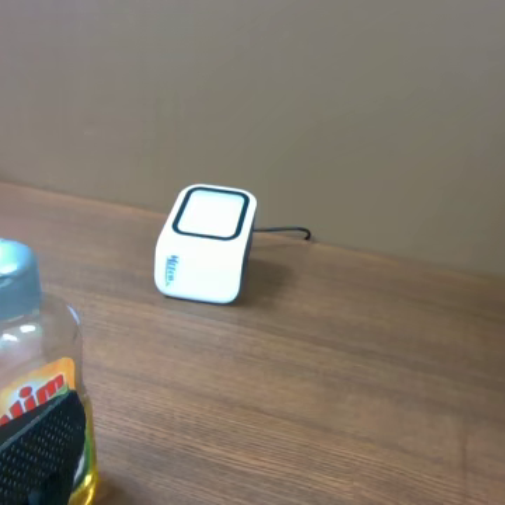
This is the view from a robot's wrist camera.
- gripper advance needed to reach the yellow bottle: 8.9 centimeters.
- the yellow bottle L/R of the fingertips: Left.
